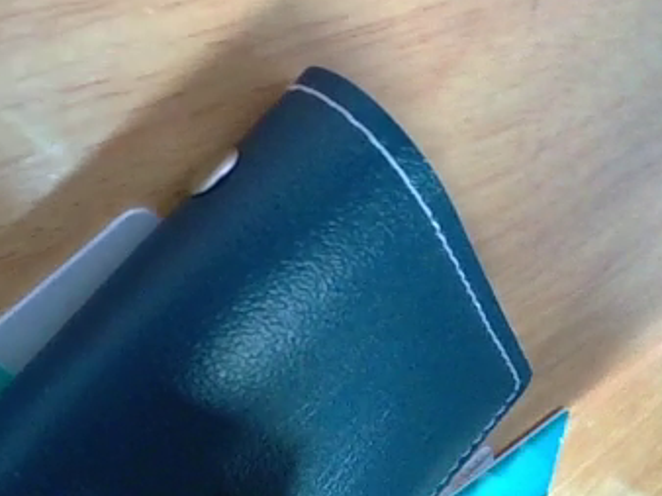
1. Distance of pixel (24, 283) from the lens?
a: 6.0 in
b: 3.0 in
b: 3.0 in
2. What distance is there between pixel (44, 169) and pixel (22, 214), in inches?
0.2 in.
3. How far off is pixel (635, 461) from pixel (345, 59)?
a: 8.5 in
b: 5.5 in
a: 8.5 in
